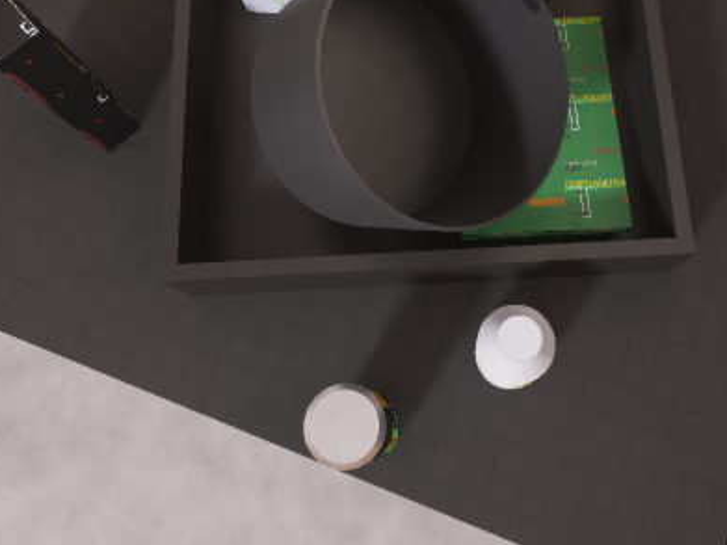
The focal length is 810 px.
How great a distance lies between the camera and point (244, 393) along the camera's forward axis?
684 mm

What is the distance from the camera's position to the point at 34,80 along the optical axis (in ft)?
1.943

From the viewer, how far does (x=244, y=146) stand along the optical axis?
0.720 meters

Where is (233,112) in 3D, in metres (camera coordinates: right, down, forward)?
(-0.116, -0.144, 0.727)

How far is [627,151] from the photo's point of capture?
0.679 meters

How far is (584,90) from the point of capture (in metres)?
0.672

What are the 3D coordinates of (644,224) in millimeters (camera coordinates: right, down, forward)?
(236, -40, 666)

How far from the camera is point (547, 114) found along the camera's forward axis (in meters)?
0.579

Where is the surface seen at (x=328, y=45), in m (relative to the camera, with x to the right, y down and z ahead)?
(-0.027, -0.169, 0.594)

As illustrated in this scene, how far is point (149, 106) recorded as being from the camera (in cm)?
74.0

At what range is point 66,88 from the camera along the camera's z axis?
62.3cm

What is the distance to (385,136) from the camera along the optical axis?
2.039 ft
